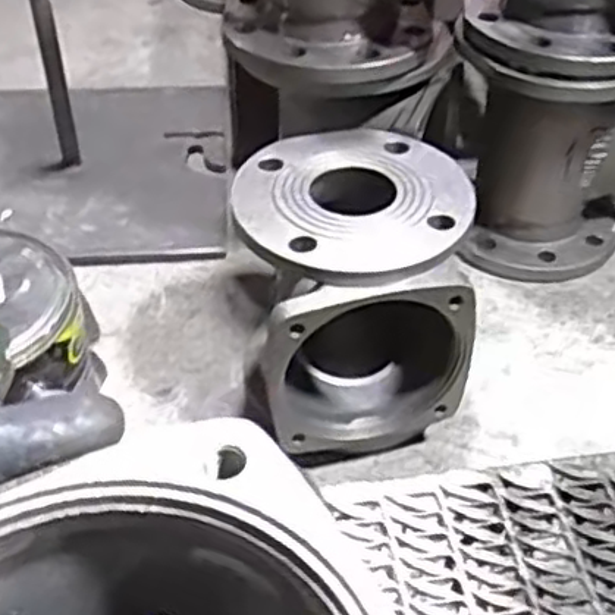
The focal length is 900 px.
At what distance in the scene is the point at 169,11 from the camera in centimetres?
133.7

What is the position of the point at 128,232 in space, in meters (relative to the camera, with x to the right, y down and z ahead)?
(-0.186, -0.078, 0.950)

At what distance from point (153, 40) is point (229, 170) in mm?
338

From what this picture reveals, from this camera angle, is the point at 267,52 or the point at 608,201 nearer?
the point at 267,52

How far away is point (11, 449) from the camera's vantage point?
24.6 cm

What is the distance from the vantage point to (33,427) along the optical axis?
0.249 meters

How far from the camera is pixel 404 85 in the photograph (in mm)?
763

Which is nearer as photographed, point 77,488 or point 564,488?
point 77,488

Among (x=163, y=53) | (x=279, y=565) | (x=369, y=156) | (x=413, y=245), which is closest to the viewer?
(x=279, y=565)

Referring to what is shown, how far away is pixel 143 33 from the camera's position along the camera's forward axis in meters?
1.282

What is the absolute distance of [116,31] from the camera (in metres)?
1.300

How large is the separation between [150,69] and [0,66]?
0.193 meters

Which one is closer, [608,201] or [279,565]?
[279,565]

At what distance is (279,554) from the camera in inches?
9.23

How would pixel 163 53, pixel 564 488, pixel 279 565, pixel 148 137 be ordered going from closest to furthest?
pixel 279 565 → pixel 564 488 → pixel 148 137 → pixel 163 53

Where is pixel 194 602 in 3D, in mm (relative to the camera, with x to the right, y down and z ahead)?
(-35, 91, 284)

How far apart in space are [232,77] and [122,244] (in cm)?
32.3

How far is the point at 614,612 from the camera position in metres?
0.422

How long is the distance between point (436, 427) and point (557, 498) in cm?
28.6

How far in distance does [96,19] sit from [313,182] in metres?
0.775

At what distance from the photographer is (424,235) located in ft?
2.077

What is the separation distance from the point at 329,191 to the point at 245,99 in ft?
1.622

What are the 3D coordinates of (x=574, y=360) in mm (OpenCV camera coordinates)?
(243, 48, 811)
